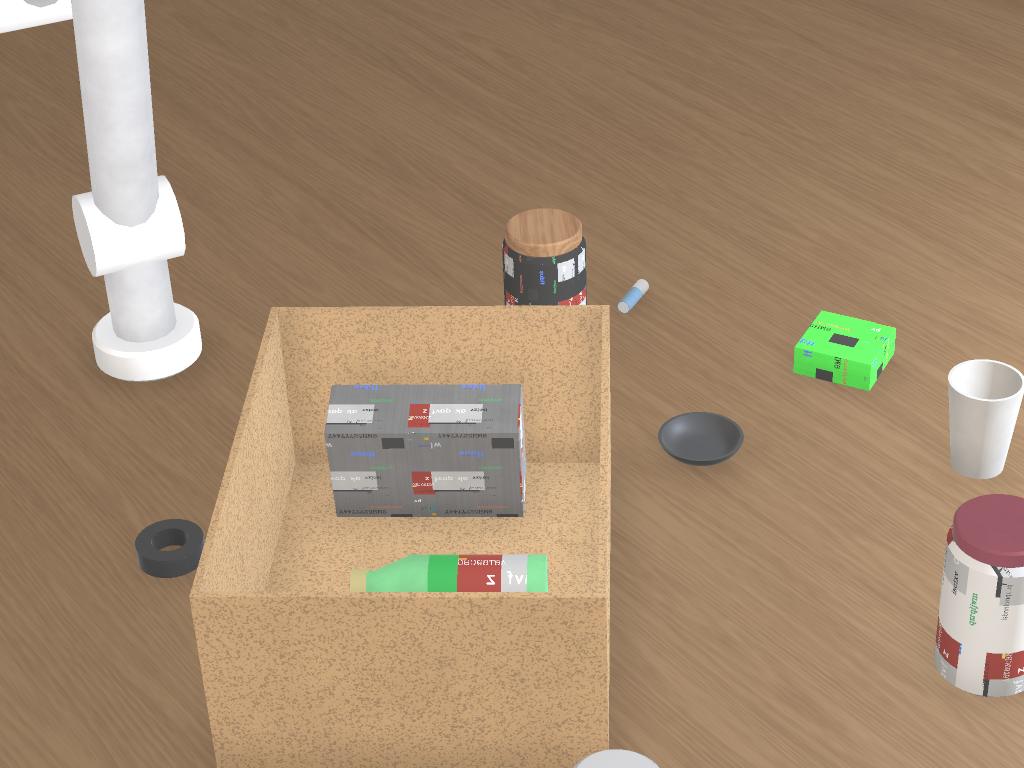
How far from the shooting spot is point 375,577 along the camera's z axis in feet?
5.336

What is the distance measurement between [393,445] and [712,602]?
30.4 centimetres

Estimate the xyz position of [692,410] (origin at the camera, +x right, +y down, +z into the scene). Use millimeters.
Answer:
(173, 25, 1890)

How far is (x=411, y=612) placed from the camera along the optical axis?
55.68 inches

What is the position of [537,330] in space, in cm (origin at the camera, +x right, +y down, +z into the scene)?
(2.3, -4.7, 174.2)

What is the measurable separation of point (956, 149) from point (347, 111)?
748 millimetres

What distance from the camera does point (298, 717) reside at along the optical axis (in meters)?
1.476

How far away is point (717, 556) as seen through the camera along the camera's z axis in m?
1.703

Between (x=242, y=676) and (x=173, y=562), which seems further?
(x=173, y=562)

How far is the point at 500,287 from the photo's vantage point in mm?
2095

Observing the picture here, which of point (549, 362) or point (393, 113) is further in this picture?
point (393, 113)

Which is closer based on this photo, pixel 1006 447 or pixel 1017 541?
pixel 1017 541

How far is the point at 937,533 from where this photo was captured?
171.8 centimetres

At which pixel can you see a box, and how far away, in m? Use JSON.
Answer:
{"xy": [427, 450], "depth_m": 1.702}

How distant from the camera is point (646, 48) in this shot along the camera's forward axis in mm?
2594

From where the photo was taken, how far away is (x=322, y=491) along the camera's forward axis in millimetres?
1797

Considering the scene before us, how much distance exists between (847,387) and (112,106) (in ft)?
2.444

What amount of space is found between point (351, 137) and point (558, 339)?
0.749 metres
